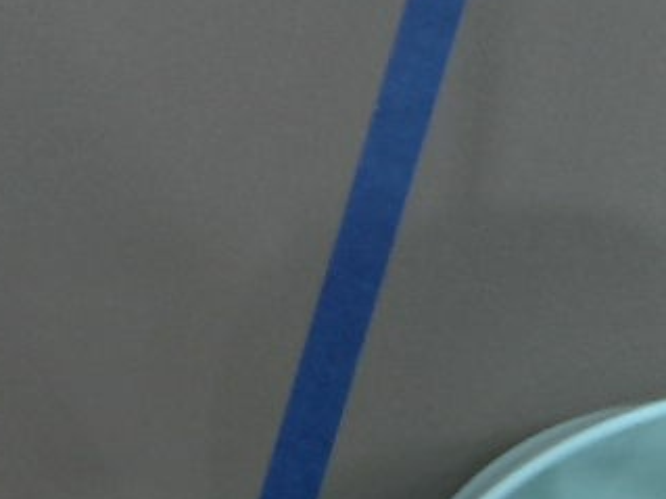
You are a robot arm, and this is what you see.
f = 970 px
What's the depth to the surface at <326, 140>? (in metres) The depth is 0.176 m.
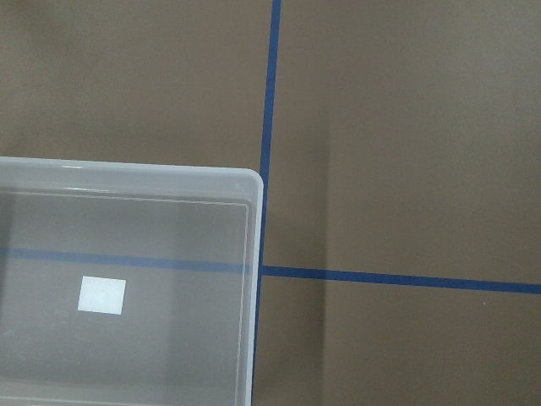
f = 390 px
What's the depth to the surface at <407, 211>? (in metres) The depth is 0.424 m.
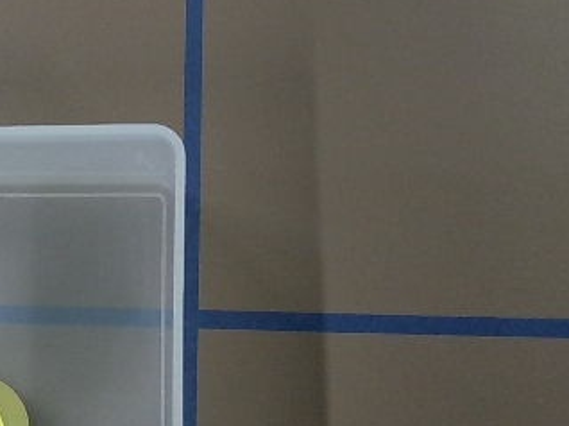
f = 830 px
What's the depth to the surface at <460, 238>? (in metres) The depth is 0.470 m.
